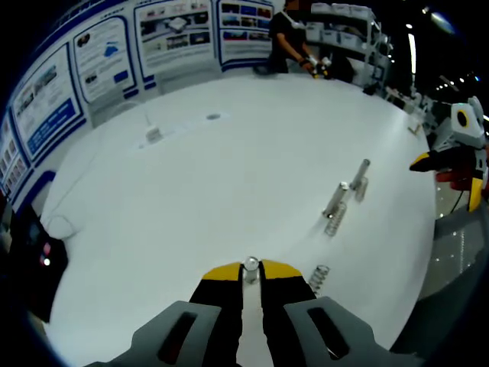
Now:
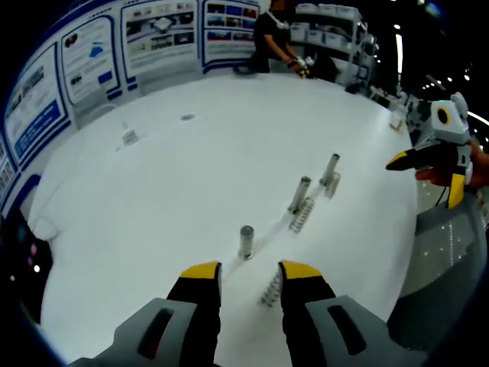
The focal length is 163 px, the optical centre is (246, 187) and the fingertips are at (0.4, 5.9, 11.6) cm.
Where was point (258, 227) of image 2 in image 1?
[293, 230]
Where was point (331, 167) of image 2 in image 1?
[361, 172]
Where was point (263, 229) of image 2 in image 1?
[299, 233]
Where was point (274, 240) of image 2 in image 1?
[310, 244]
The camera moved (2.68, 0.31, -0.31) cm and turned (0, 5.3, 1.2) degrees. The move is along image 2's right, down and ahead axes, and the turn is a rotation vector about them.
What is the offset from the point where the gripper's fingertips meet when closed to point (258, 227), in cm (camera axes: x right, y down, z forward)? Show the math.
In image 1: (293, 230)
Lens distortion: too large to triangulate
Depth by eye ≈ 19.4 cm
Right of the camera = (x - centre x) · depth / focal length = (258 - 246) · 19.4 / 163 = 1.4 cm
Down from the camera = (y - centre y) · depth / focal length = (227 - 187) · 19.4 / 163 = 4.8 cm
From the fingertips = (right, down, depth) - fingertips = (1.4, 4.8, 19.4) - (0.4, 5.9, 11.6) = (1.0, -1.1, 7.8) cm
Is that point where the fingertips would close? no
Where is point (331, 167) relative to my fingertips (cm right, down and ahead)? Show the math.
In image 1: (361, 172)
Lens distortion: too large to triangulate
Depth by eye ≈ 21.9 cm
Right of the camera ≈ 12.6 cm
Down from the camera ≈ -2.9 cm
From the fingertips = (right, down, depth) - fingertips = (12.6, -2.9, 21.9) - (0.4, 5.9, 11.6) = (12.2, -8.8, 10.3) cm
Is that point where the fingertips would close? no
